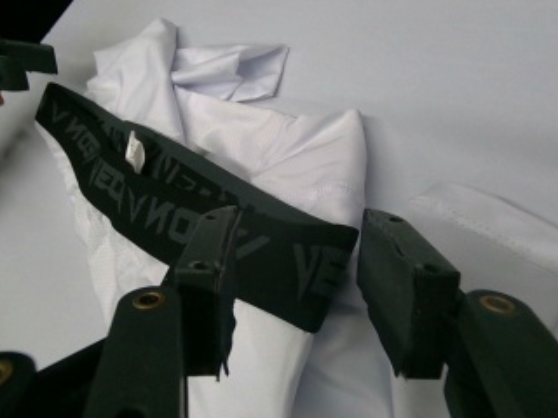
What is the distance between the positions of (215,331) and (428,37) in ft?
0.632

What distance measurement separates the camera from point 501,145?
159 mm

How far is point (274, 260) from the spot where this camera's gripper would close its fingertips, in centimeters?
3.4

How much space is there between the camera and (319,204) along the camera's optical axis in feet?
0.537

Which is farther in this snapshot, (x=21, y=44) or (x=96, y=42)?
(x=96, y=42)

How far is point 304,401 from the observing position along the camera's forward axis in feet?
0.494

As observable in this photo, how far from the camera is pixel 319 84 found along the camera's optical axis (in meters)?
0.219

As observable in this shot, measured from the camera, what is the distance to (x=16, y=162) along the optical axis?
14.25 inches

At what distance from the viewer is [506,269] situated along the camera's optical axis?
0.458 feet

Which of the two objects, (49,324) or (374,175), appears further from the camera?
(49,324)

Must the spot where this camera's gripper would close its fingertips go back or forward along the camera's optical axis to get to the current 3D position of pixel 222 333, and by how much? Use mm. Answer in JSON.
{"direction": "back", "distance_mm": 38}

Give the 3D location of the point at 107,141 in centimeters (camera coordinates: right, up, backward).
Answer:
(-11.4, 4.4, -24.5)

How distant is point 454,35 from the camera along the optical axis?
19.3 cm

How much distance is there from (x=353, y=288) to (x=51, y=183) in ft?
0.913

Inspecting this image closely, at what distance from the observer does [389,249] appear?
8.4cm

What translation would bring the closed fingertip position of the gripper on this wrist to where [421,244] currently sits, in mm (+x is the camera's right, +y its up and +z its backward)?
(27, -1, 30)

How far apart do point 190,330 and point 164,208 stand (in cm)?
11.9

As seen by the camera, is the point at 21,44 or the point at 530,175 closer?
the point at 530,175

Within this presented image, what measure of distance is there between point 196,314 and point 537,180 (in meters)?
0.140

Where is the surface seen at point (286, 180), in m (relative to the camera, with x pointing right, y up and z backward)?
(0.004, 0.014, -0.180)

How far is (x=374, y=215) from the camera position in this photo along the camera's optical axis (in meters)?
0.102

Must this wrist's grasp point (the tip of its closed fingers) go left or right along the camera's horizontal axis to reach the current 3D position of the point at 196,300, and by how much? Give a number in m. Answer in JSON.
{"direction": "left", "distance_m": 0.019}

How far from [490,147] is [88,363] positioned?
0.164 metres

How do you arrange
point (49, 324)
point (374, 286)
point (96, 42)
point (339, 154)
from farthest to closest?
1. point (96, 42)
2. point (49, 324)
3. point (339, 154)
4. point (374, 286)

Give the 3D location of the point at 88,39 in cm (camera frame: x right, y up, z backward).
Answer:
(-21.2, 18.9, -40.9)

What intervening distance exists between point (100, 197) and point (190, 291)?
0.590 ft

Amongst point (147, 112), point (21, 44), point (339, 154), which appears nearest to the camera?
point (339, 154)
